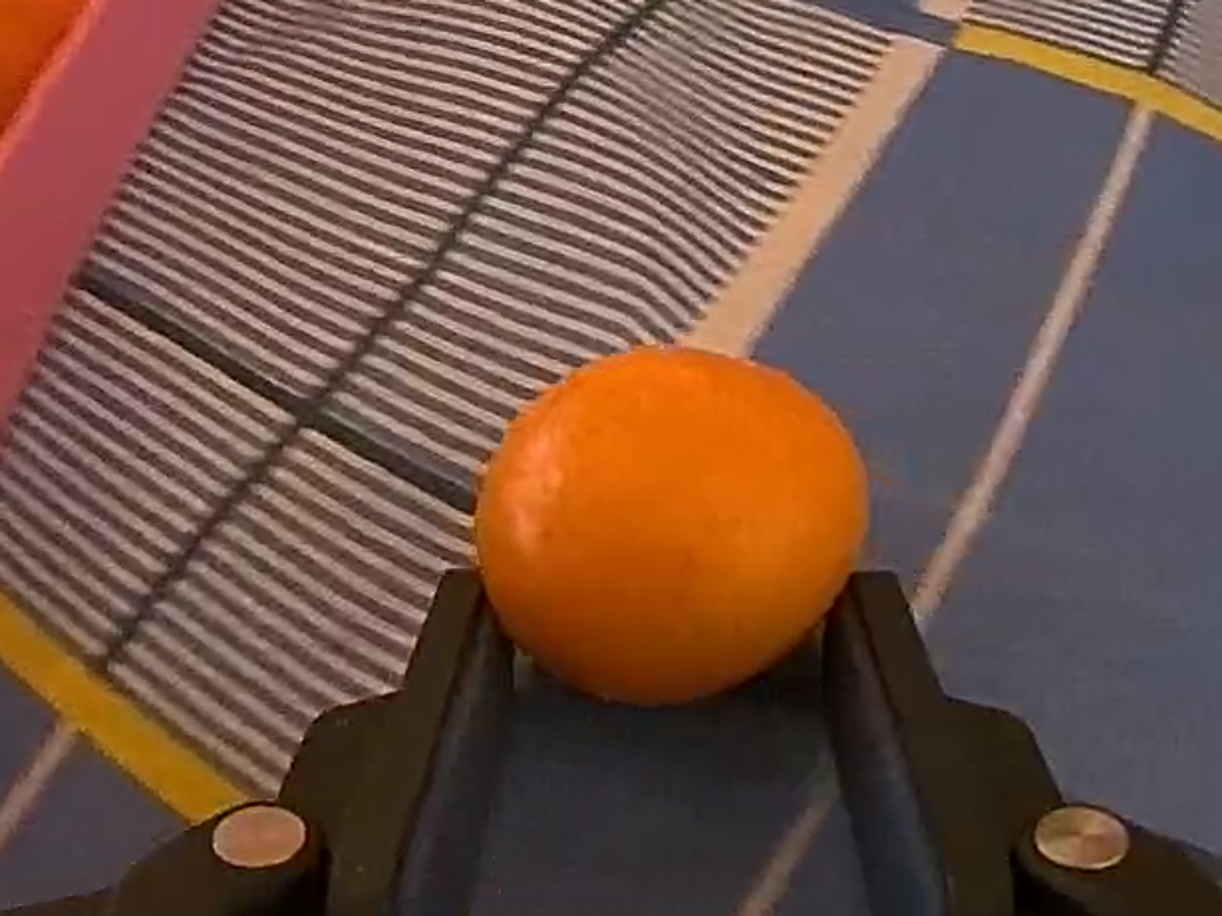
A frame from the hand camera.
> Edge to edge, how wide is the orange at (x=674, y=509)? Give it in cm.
Maybe 3.4 centimeters.
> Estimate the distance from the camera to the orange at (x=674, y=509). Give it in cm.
The orange at (x=674, y=509) sits about 10.5 centimeters away.
